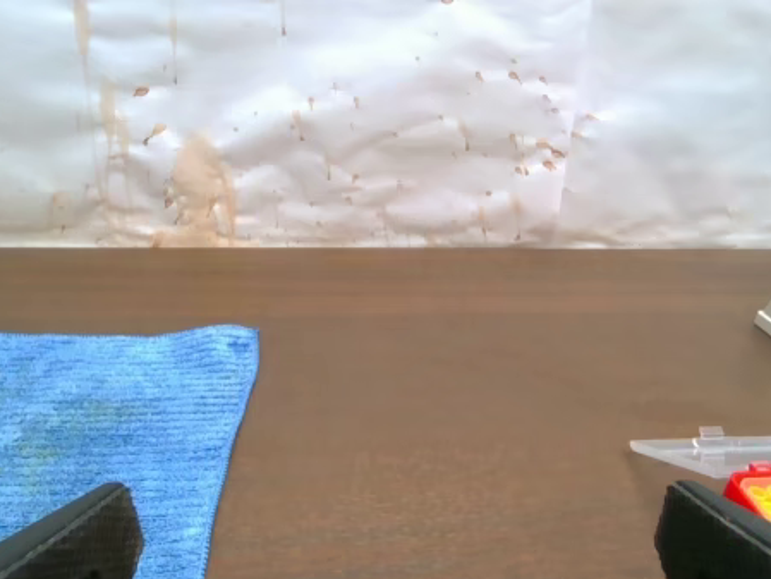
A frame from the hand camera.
**how far left or right do the fingers have to go to be in line with the cloth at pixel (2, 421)
a: right by 10.2 inches
b: left by 10.2 inches**
b

**if the hand moves 3.3 inches straight ahead, does it still fall short of the cloth
a: No
b: Yes**
b

